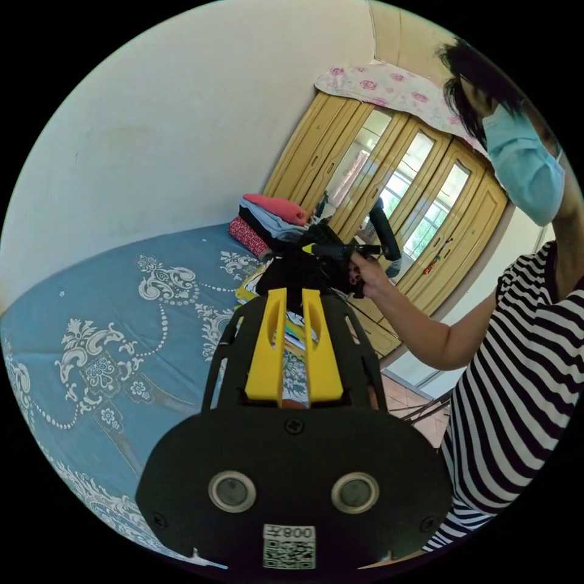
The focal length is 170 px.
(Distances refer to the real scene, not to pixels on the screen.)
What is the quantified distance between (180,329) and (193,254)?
531mm

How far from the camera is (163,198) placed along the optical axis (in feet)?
2.23

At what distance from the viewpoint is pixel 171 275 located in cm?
67.0

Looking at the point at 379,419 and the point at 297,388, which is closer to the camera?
the point at 379,419

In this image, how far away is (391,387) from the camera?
5.572 ft

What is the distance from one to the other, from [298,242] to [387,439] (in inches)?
45.37

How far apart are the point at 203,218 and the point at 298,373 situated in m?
1.21

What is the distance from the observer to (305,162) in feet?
4.08

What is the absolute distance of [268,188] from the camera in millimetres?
1461

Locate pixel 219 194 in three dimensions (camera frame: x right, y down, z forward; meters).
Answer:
(-0.562, -0.770, 1.059)

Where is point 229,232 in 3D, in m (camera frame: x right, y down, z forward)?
(-0.510, -0.511, 1.219)

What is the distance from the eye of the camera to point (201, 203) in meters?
0.96

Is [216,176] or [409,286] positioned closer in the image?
[216,176]

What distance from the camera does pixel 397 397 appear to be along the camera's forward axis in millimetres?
1601

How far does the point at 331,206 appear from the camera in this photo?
1396mm

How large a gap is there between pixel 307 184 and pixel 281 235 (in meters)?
0.67

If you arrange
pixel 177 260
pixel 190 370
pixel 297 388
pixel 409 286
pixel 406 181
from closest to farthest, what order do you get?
pixel 190 370, pixel 297 388, pixel 177 260, pixel 406 181, pixel 409 286

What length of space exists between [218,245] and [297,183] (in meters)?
0.92

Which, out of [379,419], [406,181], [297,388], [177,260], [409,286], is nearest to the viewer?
[379,419]

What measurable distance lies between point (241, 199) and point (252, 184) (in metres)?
0.36

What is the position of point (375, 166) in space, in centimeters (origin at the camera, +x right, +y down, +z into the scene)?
(68.3, -112.1, 110.8)

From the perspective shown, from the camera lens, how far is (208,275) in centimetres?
80.3

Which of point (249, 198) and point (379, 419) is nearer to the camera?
point (379, 419)
